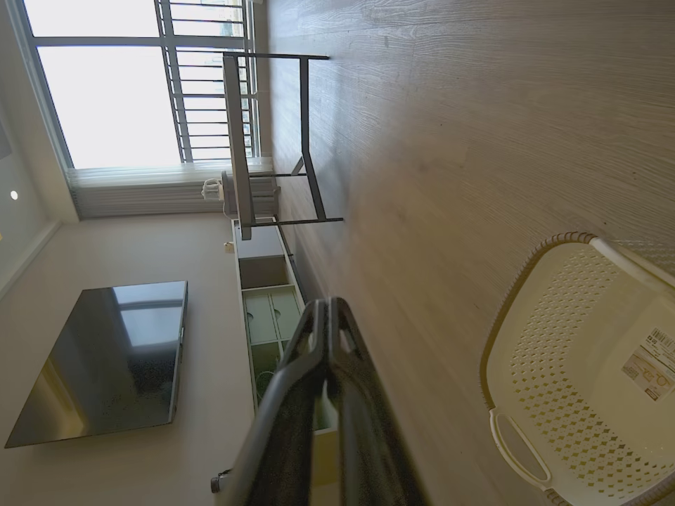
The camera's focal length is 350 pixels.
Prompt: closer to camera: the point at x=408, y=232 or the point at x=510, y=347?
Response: The point at x=510, y=347

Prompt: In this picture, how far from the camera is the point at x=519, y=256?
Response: 0.62 metres

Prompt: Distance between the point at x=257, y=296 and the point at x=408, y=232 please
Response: 1.18 metres

